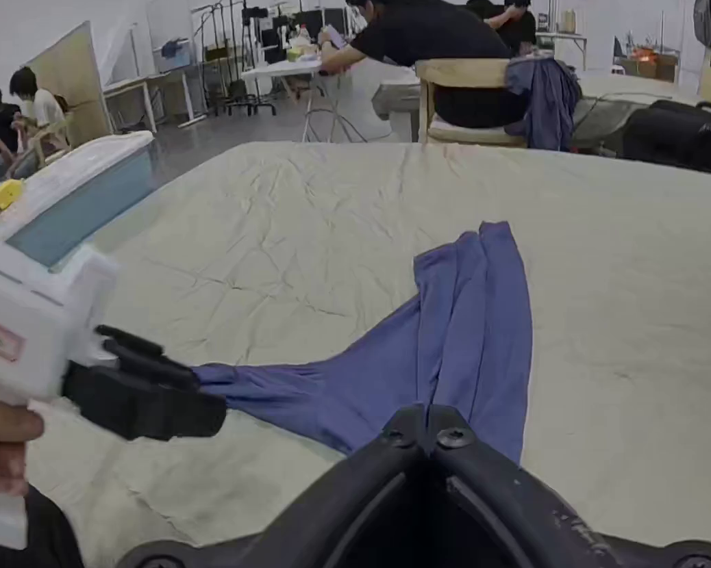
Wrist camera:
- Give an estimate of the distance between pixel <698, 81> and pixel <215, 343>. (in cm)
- 367.2 centimetres
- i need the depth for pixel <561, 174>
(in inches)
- 31.0 inches
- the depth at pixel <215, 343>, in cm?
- 52.3 centimetres
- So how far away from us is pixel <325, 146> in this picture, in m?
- 1.146 metres
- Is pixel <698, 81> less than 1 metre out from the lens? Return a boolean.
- false
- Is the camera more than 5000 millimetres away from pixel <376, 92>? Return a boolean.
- false
